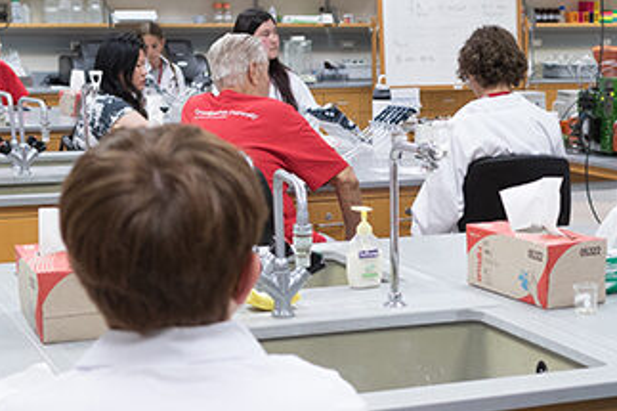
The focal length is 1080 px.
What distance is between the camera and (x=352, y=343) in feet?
7.07

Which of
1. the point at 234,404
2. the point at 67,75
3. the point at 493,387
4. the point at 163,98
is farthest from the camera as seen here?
the point at 67,75

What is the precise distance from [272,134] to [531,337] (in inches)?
66.7

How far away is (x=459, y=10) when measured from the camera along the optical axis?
25.3 ft

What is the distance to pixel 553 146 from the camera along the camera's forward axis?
367 centimetres

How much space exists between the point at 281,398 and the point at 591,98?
374cm

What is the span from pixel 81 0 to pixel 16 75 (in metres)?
1.59

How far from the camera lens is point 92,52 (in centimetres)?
795

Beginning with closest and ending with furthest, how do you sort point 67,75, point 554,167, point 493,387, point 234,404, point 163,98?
point 234,404 < point 493,387 < point 554,167 < point 163,98 < point 67,75

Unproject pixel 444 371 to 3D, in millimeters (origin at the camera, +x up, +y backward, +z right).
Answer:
(-340, -2202, 278)

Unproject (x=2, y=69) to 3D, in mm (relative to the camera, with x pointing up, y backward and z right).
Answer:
(818, -6705, -1840)

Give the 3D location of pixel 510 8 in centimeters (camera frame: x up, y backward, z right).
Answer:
(143, -783, 147)

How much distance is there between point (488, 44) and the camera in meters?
3.67

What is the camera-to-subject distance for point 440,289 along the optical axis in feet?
7.76

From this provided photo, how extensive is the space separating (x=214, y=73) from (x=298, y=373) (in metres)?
2.68

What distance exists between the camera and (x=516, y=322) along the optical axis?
209 cm

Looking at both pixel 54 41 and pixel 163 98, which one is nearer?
pixel 163 98

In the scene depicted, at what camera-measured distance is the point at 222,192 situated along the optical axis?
3.44ft

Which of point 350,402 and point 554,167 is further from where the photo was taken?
point 554,167

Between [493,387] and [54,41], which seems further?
[54,41]

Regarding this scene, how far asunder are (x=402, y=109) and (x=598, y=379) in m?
3.00

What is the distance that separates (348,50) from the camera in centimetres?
923

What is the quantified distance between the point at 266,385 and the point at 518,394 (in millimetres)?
748
